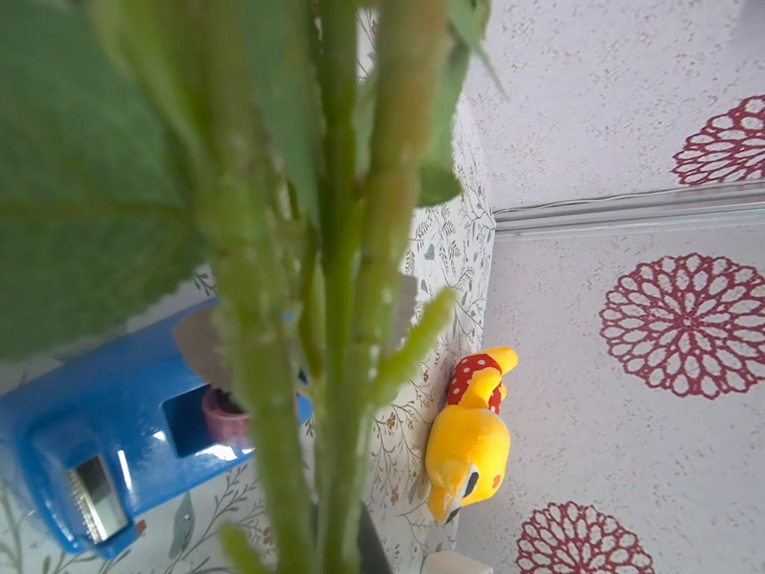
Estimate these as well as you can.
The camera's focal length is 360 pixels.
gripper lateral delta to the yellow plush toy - 13.4 centimeters to the right
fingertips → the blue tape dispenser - 7.4 centimeters
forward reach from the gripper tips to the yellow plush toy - 21.3 centimeters
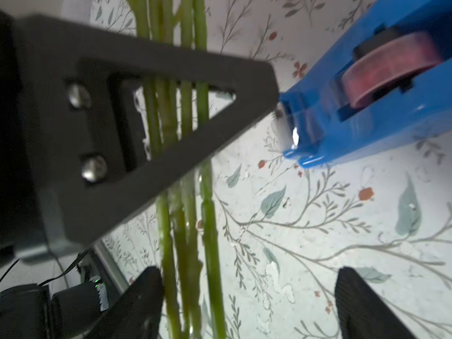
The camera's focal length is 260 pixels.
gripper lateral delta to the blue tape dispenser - 7.3 centimeters to the right
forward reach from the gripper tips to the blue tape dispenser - 4.2 centimeters
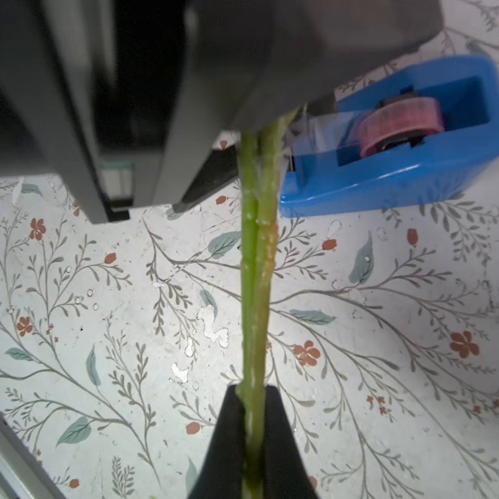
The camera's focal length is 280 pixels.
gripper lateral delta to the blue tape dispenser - 7.5 centimeters to the right
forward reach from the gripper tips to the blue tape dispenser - 7.8 centimeters
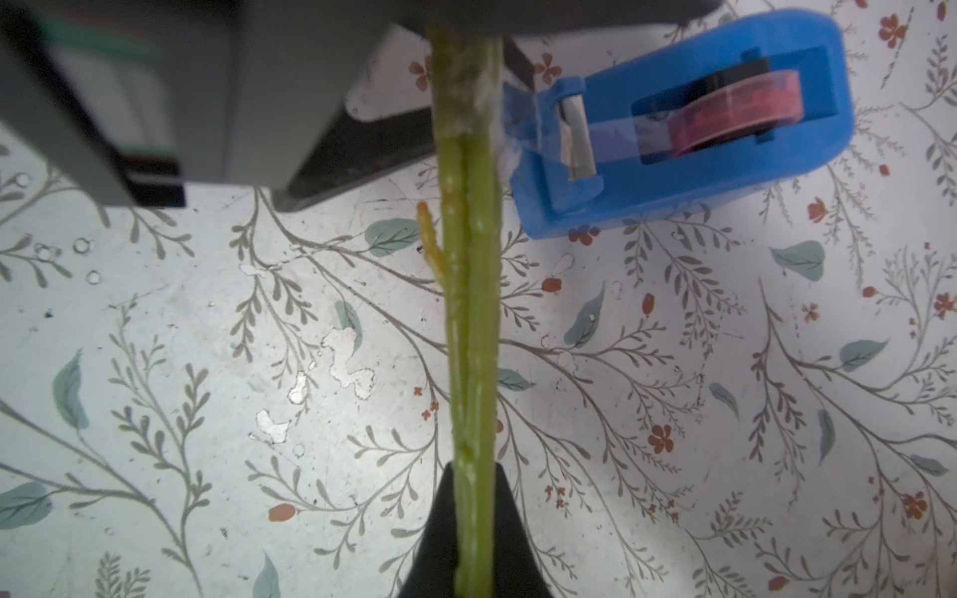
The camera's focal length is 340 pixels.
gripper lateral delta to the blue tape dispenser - 8.3 centimeters to the right
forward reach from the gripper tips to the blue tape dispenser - 6.3 centimeters
